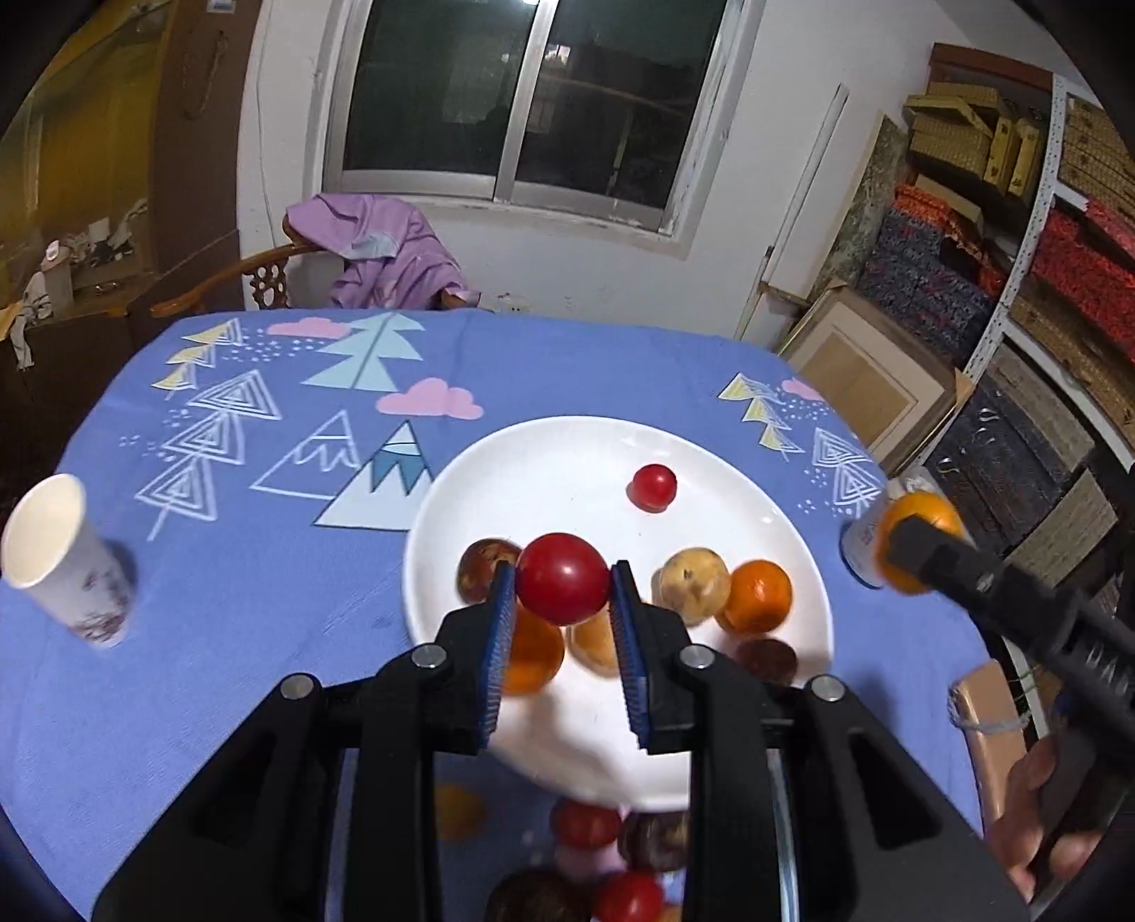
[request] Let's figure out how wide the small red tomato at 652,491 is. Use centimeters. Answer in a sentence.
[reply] From the image, the width of the small red tomato at 652,491 is estimated at 3.1 centimeters.
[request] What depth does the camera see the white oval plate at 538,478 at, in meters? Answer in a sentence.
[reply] From where the picture was taken, the white oval plate at 538,478 is about 0.292 meters away.
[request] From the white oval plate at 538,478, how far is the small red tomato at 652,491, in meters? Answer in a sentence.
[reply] The distance from the white oval plate at 538,478 to the small red tomato at 652,491 is 0.078 meters.
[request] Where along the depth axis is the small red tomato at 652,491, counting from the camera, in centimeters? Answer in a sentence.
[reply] Along the camera's viewing axis, the small red tomato at 652,491 is 29.2 centimeters out.
